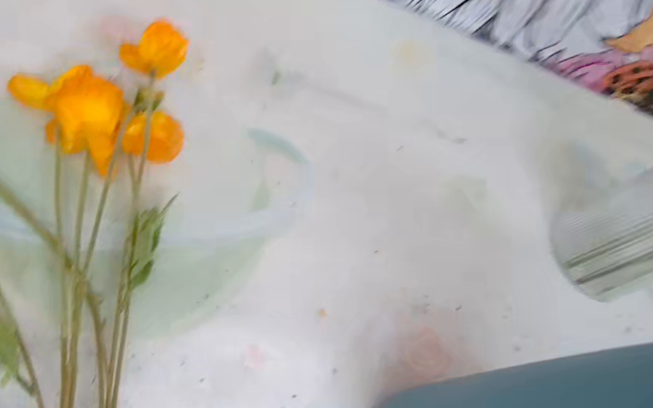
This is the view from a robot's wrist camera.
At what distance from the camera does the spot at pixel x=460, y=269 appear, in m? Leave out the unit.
0.442

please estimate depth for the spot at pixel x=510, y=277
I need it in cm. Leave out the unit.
46.4

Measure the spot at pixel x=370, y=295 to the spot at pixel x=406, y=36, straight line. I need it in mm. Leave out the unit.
260

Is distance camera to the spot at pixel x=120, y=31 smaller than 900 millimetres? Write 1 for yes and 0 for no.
1

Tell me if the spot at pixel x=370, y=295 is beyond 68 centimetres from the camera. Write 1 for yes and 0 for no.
0

